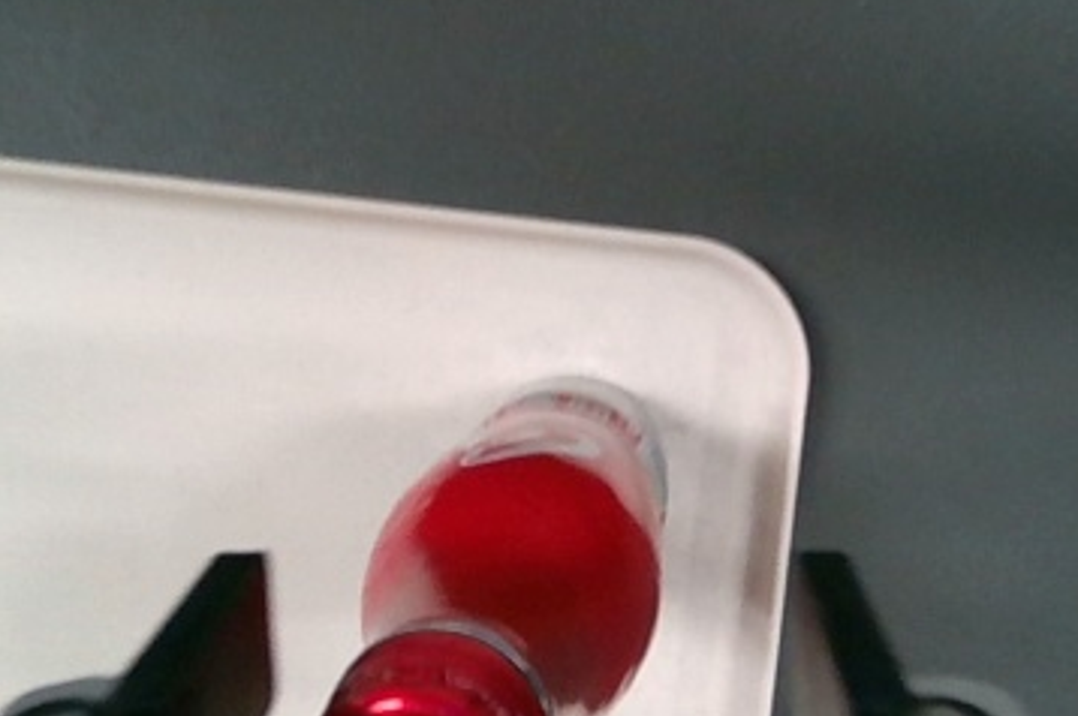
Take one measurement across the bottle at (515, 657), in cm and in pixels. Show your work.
Real size ≈ 4.6 cm
Edge pixels: (366, 583), (608, 704)
Apparent size = √((608 - 366)² + (704 - 583)²) = 271 px
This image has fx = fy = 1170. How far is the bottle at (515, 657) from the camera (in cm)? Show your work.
Distance = focal length · real size / apparent size = 1170 · 4.6 / 271 = 19.9 cm
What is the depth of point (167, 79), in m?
0.334
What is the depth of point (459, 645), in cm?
15.1
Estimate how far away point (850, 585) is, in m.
0.132
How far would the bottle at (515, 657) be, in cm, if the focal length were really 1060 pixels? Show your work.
Distance = focal length · real size / apparent size = 1060 · 4.6 / 271 = 18.0 cm
